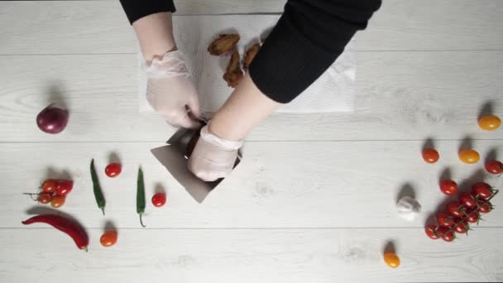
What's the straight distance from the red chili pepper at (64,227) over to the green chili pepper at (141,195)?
0.168 m

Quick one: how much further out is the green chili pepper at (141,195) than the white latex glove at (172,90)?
0.110 m

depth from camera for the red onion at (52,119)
0.759 m

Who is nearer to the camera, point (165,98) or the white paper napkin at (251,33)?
point (165,98)

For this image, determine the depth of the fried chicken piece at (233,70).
0.764 m

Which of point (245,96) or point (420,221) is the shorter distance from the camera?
point (245,96)

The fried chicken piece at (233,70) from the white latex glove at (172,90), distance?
0.145 m

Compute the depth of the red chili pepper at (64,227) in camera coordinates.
0.781 m

